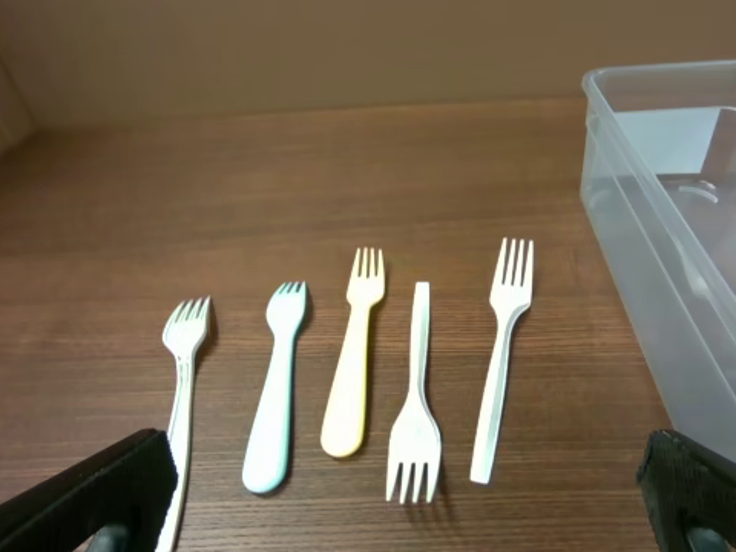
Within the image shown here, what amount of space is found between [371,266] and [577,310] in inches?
5.88

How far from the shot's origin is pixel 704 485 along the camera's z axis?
0.072m

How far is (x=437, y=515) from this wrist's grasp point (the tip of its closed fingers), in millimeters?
160

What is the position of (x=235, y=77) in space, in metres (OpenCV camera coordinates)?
(-0.156, -0.237, 0.607)

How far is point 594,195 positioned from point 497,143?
157mm

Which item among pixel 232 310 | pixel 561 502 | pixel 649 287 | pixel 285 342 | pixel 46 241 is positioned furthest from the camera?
pixel 46 241

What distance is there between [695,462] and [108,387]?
12.97 inches

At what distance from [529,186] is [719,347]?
0.895 feet

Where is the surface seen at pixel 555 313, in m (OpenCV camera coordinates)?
(0.123, 0.024, 0.315)

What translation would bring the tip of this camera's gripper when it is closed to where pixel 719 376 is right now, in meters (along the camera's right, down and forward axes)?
(0.134, 0.006, 0.092)

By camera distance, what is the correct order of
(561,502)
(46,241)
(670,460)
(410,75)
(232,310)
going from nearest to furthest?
(670,460) < (561,502) < (232,310) < (46,241) < (410,75)

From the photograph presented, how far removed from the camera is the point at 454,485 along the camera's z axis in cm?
24.1

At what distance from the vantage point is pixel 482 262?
363 mm

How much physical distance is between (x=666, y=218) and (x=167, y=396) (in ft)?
0.956

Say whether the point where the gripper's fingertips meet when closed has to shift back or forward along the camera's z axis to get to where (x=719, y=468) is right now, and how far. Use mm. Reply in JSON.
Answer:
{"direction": "back", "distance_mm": 25}

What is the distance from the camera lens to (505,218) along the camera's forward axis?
1.316 ft

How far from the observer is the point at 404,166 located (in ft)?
1.599

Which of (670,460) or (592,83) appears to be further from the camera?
(592,83)

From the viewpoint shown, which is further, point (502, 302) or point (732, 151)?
point (732, 151)

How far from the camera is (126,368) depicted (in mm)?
333

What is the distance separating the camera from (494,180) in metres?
0.447

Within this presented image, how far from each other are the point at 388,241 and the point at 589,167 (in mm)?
166

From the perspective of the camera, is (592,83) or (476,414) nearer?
(476,414)

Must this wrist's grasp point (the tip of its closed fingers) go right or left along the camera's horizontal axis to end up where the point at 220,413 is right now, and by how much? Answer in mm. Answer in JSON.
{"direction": "left", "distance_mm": 92}

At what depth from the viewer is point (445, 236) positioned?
0.392 m

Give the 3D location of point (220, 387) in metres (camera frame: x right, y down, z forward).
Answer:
(-0.089, 0.067, 0.310)

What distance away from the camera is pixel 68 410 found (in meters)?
0.313
